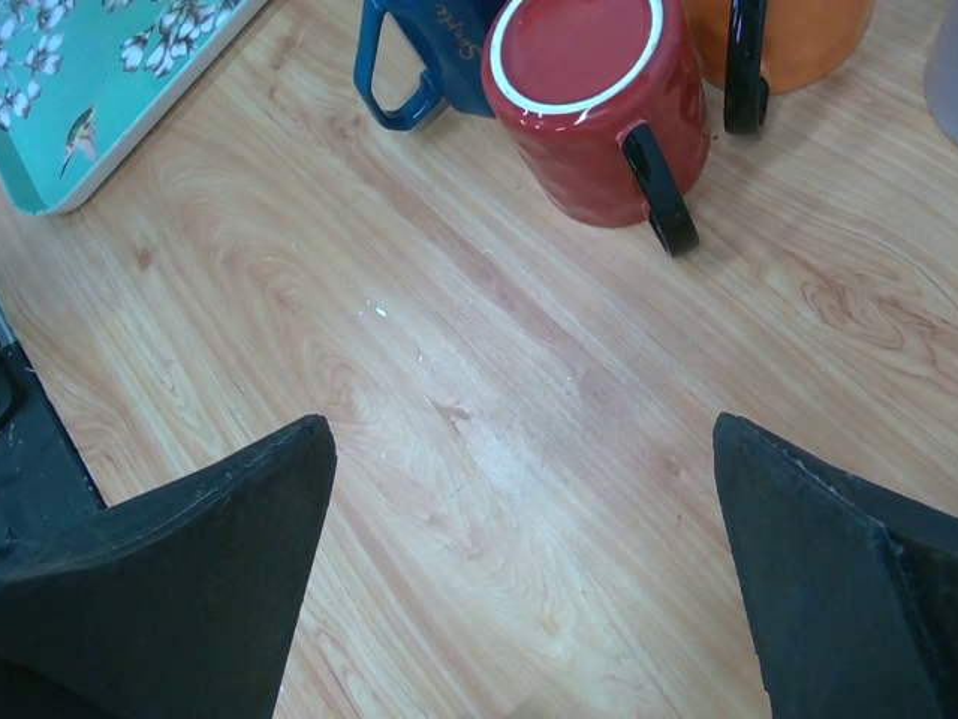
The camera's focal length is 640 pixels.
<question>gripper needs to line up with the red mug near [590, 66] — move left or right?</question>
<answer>right</answer>
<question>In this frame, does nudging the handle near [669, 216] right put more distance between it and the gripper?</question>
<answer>Yes.</answer>
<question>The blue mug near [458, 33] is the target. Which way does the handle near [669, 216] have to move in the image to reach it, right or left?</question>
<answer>left</answer>
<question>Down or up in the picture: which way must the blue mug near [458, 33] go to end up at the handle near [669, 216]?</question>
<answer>down</answer>
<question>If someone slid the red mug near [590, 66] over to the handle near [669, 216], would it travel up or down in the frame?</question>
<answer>down</answer>
